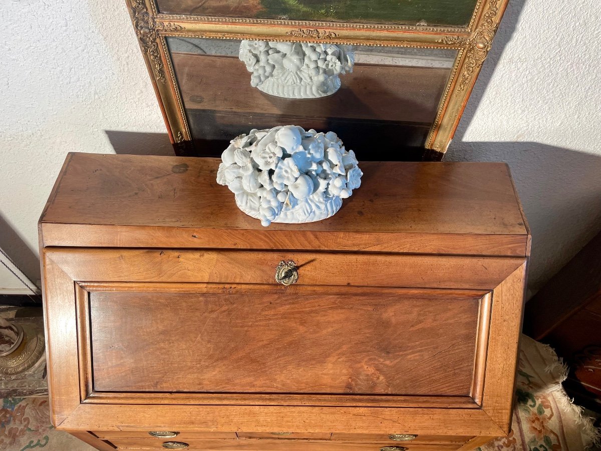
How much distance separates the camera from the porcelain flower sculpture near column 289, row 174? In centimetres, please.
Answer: 101.3 cm
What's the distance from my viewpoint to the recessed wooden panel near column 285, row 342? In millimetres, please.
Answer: 1160 mm
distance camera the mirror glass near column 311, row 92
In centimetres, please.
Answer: 119.4 cm
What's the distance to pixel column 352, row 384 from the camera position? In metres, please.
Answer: 1.167 m
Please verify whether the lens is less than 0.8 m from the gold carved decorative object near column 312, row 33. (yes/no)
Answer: No
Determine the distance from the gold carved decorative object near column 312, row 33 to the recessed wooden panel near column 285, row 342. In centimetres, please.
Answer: 65.4 cm
